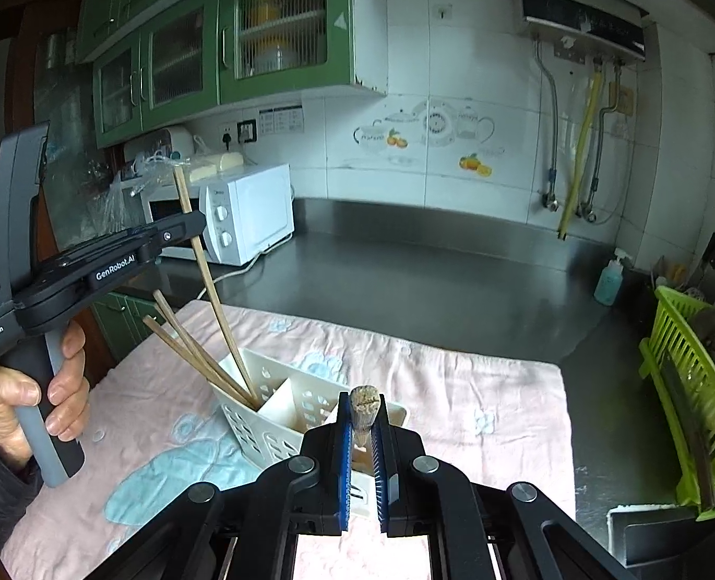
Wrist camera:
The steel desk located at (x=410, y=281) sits 789 mm from the camera.
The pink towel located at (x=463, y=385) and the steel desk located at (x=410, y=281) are 369 mm apart.
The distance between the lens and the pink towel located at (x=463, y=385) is 462 mm.
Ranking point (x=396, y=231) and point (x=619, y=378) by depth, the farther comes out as point (x=396, y=231).
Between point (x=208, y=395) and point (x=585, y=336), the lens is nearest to point (x=208, y=395).
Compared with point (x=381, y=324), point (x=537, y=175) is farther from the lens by 182 mm.
